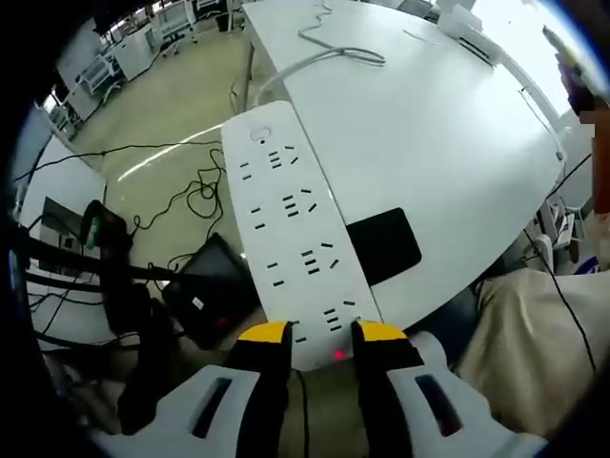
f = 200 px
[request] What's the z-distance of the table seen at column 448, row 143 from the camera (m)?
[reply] About 0.194 meters.
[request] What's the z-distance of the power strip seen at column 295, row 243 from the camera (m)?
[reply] About 0.135 meters.
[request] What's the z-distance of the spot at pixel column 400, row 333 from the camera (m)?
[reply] About 0.080 meters.
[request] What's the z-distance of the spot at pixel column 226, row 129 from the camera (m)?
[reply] About 0.159 meters.
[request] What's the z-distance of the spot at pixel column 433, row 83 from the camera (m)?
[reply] About 0.239 meters.
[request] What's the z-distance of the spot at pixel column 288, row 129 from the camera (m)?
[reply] About 0.158 meters.
